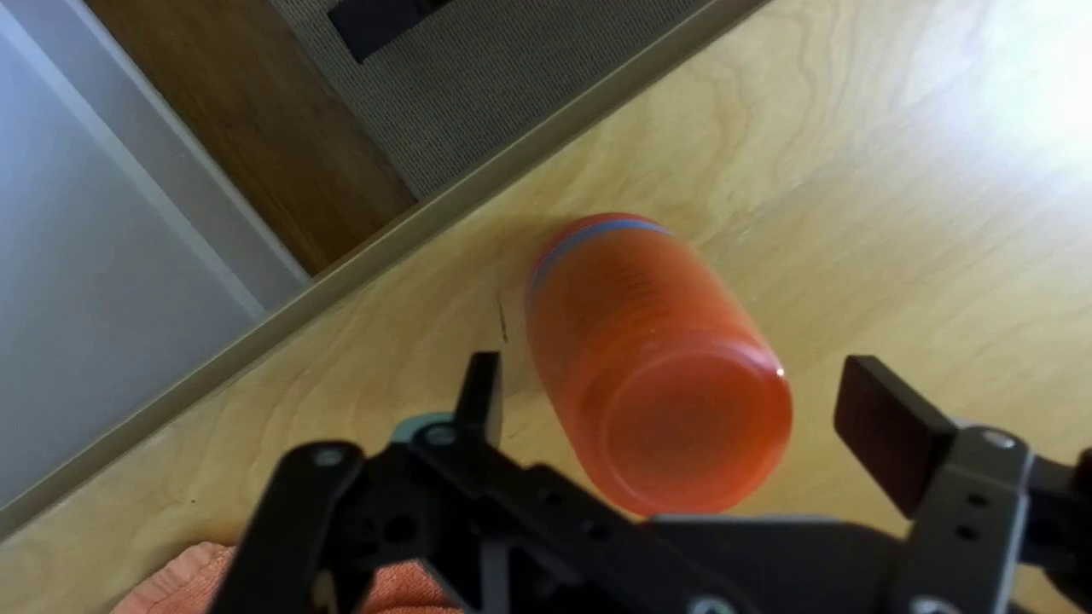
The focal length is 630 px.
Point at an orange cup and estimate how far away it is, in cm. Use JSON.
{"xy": [661, 373], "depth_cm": 15.6}
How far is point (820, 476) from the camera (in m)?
0.30
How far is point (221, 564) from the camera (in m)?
0.28
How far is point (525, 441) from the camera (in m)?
0.29
